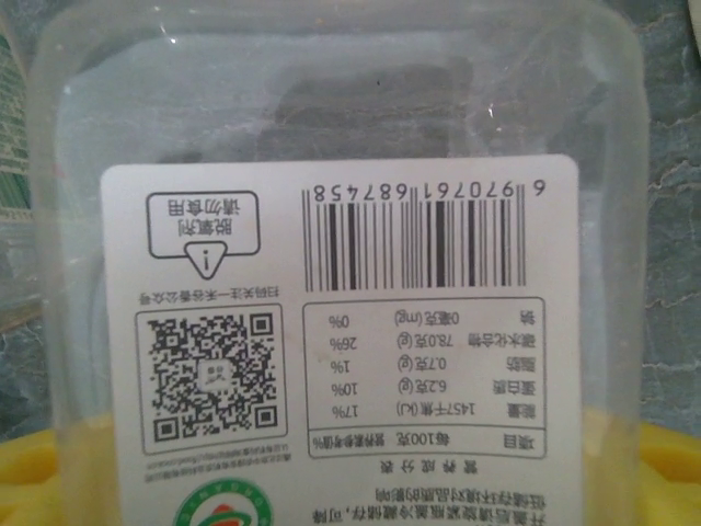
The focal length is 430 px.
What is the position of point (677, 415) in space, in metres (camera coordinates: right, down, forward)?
(0.086, 0.042, 0.113)

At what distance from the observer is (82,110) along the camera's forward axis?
0.104 m

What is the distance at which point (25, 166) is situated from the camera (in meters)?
0.105

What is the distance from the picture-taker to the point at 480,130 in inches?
4.23

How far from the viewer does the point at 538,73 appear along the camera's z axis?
0.107 metres

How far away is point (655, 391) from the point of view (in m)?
0.113

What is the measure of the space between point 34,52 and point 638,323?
16.7 cm

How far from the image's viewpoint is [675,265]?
0.364ft

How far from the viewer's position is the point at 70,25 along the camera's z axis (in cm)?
10.3

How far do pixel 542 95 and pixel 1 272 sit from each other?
5.63 inches

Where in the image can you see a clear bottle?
[341, 132]

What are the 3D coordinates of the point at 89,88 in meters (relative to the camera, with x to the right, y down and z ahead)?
(-0.065, -0.042, 0.104)

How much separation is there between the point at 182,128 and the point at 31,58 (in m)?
0.040

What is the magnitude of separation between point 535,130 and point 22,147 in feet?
0.419

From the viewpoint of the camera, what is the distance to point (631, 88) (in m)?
0.108
